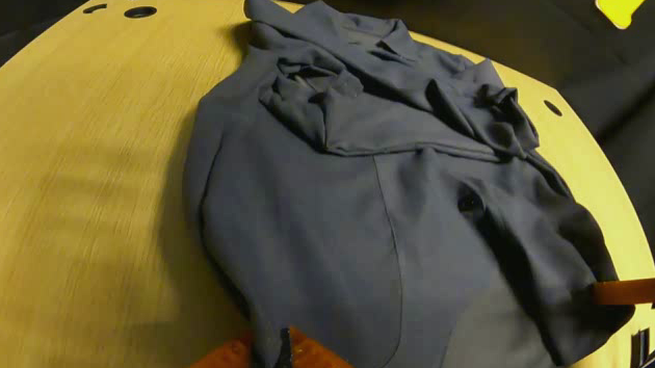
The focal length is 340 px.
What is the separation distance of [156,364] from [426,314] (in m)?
0.184

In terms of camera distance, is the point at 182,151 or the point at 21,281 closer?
the point at 21,281

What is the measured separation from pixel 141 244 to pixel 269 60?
243mm

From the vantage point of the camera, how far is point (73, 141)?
22.8cm

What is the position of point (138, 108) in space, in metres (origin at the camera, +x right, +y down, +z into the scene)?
(-0.178, -0.084, 0.275)

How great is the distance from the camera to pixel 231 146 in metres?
0.264

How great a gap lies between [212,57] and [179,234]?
26.4 cm

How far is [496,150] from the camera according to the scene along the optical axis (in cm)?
35.5

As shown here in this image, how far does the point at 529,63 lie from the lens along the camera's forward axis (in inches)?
23.57

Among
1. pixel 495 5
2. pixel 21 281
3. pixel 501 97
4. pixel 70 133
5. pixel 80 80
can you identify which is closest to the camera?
pixel 21 281

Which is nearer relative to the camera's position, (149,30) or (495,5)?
(149,30)

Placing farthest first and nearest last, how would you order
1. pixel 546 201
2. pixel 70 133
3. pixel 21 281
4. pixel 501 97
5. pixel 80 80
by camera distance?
pixel 501 97, pixel 546 201, pixel 80 80, pixel 70 133, pixel 21 281

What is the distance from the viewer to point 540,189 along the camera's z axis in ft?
1.105

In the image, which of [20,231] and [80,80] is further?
[80,80]

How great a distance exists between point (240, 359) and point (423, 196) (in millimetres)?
226

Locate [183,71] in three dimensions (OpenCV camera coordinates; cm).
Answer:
(-15.7, -14.6, 32.8)

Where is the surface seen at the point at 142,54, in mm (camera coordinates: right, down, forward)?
(-219, -185, 334)

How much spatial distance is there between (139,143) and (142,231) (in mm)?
96

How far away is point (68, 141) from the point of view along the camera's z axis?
0.227 meters

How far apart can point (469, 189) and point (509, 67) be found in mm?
523

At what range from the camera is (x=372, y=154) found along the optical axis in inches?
12.43

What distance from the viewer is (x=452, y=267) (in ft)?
0.822

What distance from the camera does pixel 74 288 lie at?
158mm
